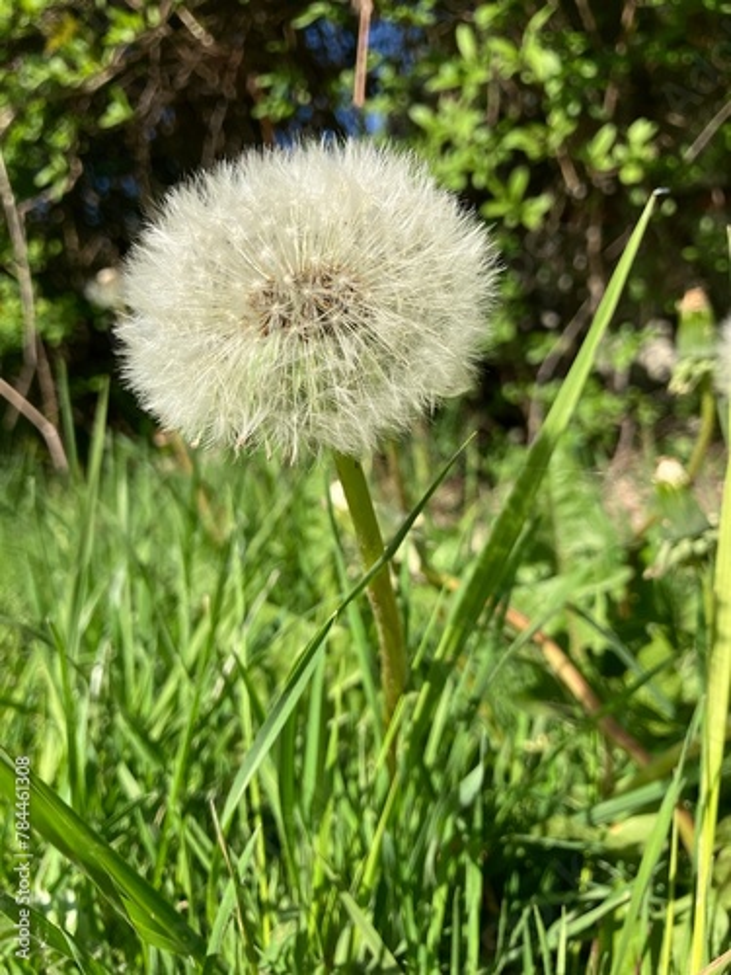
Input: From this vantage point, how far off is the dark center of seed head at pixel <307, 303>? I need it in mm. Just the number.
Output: 206
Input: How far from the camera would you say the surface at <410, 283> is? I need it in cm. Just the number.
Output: 20.7
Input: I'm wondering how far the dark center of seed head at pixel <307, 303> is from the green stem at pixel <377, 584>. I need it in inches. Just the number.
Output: 1.5
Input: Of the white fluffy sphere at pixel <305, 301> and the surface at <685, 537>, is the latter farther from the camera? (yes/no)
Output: yes
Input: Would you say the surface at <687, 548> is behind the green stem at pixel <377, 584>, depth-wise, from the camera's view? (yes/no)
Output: yes
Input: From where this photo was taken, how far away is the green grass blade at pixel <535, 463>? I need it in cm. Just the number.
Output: 21.6
